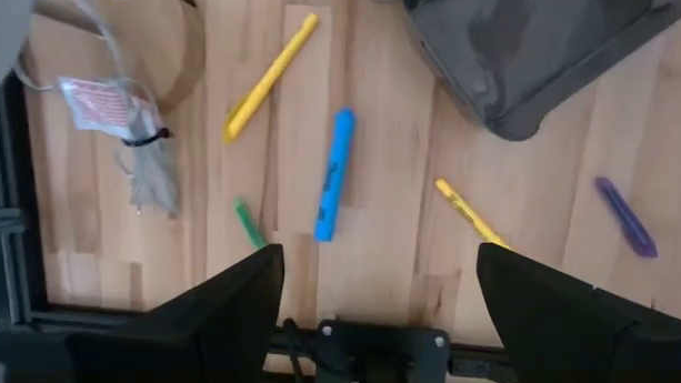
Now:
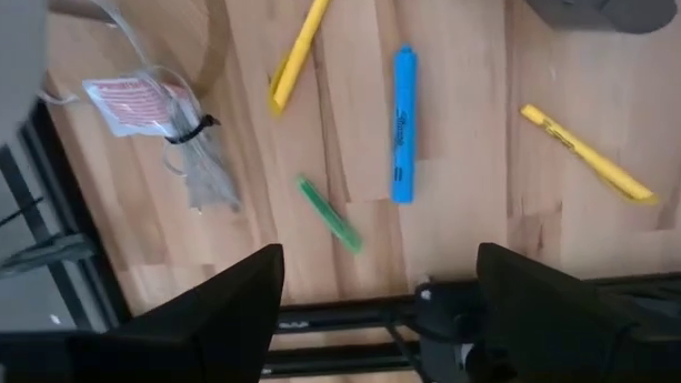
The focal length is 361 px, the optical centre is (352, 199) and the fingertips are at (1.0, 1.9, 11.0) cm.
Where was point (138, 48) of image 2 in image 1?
[118, 61]
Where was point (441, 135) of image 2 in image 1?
[366, 189]
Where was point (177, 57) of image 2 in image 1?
[150, 76]
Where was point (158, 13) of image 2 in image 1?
[143, 38]
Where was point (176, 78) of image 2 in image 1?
[144, 92]
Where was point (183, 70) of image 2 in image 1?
[153, 88]
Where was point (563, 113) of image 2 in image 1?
[469, 193]
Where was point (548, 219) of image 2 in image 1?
[447, 282]
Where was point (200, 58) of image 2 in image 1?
[171, 81]
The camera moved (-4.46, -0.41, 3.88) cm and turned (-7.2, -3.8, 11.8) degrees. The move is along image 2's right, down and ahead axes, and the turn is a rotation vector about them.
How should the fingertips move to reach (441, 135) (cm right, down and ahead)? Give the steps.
Same point in image 1: (366, 189)
Lens distortion: small
Corrected for the turn = (366, 189) rotated by (7.2, 3.8, -11.8) degrees = (383, 138)
Disparity in x = 383 − 441 = -58 px
Pixels from centre = 383 − 352 = 31 px
Depth = (focal length × move right − pixels from centre × move ahead) ÷ disparity = (361 × (-4.46) − 31 × 3.88) ÷ (-58) = (-1610.06 − 120.28) ÷ (-58) = -1730.34 ÷ (-58) = 29.8 cm
Right of the camera = (x − centre x) × depth ÷ focal length = (441 − 352) × 29.8 ÷ 361 = 7.3 cm
Down from the camera = (y − centre y) × depth ÷ focal length = (135 − 199) × 29.8 ÷ 361 = -5.3 cm
Offset = (right, down, depth) − fingertips = (7.3, -5.3, 29.8) − (1.0, 1.9, 11.0) = (6.3, -7.2, 18.8) cm
Between the fingers? no
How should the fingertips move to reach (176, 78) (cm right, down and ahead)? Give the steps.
Same point in image 1: (144, 92)
Lens distortion: small
Corrected for the turn = (144, 92) rotated by (7.2, 3.8, -11.8) degrees = (146, 89)
Disparity in x = 146 − 176 = -30 px
Pixels from centre = 146 − 352 = -206 px
Depth = (focal length × move right − pixels from centre × move ahead) ÷ disparity = (361 × (-4.46) − (-206) × 3.88) ÷ (-30) = (-1610.06 − (-799.28)) ÷ (-30) = -810.78 ÷ (-30) = 27.0 cm
Right of the camera ≈ -13.3 cm
Down from the camera ≈ -9.2 cm
Offset = (right, down, depth) − fingertips = (-13.3, -9.2, 27.0) − (1.0, 1.9, 11.0) = (-14.3, -11.1, 16.0) cm
Between the fingers? no
